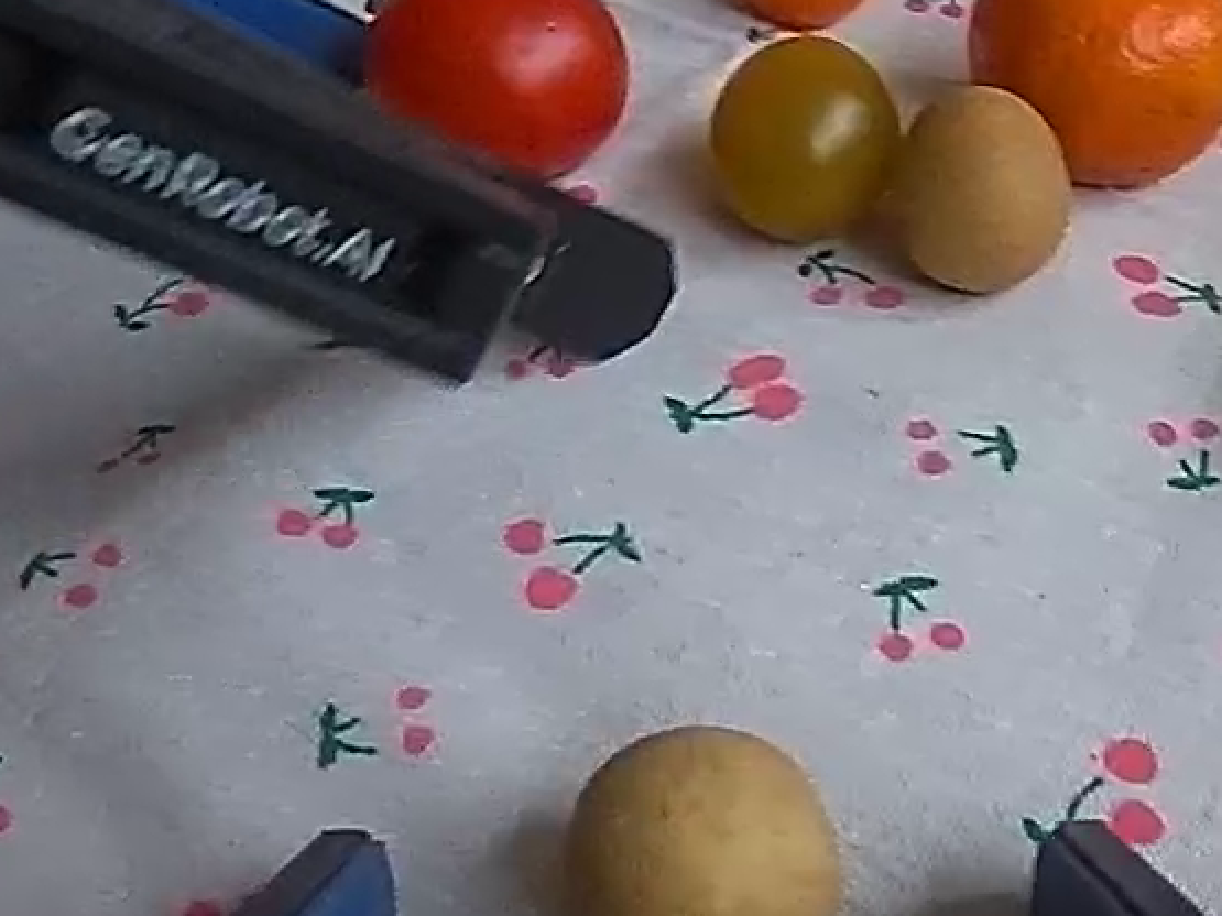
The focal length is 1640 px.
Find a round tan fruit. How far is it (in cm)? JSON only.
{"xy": [705, 868], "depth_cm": 14.5}
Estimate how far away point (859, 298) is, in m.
0.230
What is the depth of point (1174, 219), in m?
0.242
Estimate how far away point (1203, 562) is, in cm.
19.3
